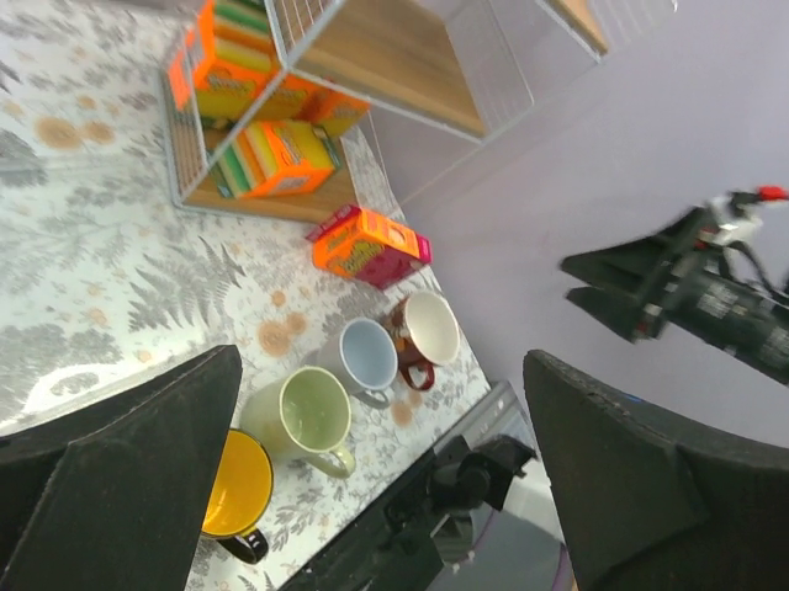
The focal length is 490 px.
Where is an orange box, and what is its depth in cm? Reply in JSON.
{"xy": [360, 245], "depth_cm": 64.0}
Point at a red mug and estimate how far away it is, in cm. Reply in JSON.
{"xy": [423, 326], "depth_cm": 72.5}
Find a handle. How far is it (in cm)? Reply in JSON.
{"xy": [248, 547], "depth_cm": 40.8}
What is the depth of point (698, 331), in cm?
42.4
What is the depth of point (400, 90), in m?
0.51
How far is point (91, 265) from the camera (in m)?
0.47
